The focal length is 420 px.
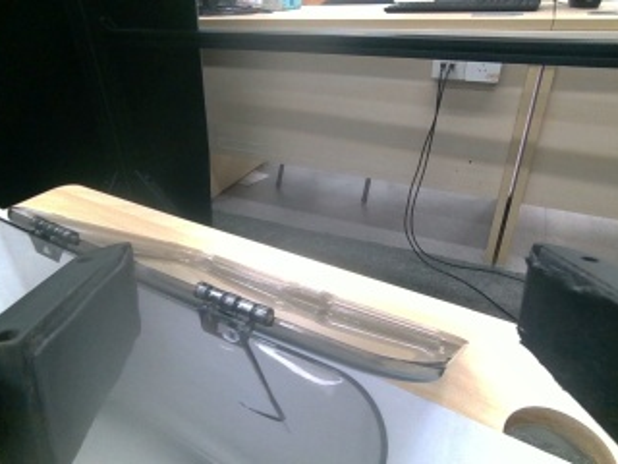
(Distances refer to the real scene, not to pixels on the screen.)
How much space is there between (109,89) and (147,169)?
0.276m

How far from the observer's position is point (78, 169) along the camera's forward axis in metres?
1.352

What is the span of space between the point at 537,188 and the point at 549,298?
129.9cm

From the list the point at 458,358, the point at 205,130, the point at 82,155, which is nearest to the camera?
the point at 458,358

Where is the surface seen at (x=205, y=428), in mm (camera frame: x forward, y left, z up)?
(199, 50, -94)

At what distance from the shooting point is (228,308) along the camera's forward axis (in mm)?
140

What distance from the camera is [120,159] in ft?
4.616

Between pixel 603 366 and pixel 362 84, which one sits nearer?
pixel 603 366

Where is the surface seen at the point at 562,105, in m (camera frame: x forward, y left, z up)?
(1.092, -0.647, 0.323)

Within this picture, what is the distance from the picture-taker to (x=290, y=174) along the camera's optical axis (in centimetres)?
207.9

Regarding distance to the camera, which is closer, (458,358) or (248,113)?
(458,358)

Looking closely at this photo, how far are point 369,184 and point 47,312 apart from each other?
6.088 feet

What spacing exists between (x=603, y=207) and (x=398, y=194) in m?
0.805

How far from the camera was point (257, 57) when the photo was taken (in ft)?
4.603

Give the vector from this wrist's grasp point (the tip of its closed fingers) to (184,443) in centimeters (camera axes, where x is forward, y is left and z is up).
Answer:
(8.5, 6.4, -9.5)

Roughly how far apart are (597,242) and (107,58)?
5.616 ft

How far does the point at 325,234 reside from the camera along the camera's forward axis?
5.327ft

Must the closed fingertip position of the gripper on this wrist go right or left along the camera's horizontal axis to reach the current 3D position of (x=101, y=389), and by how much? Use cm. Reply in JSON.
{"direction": "left", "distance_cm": 4.1}

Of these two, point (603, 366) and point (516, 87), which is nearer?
point (603, 366)

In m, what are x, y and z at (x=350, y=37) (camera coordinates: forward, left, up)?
(0.881, -0.086, 0.407)

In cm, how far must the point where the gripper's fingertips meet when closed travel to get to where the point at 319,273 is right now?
23.6

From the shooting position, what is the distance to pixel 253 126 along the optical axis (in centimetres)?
155.0

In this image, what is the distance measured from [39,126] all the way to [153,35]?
454 millimetres

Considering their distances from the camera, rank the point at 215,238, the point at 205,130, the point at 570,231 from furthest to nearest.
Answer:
the point at 570,231, the point at 205,130, the point at 215,238

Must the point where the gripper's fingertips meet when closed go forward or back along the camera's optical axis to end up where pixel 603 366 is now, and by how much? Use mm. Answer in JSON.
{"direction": "back", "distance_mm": 42}

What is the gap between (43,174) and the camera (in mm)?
1252

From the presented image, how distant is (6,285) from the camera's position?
0.730 feet
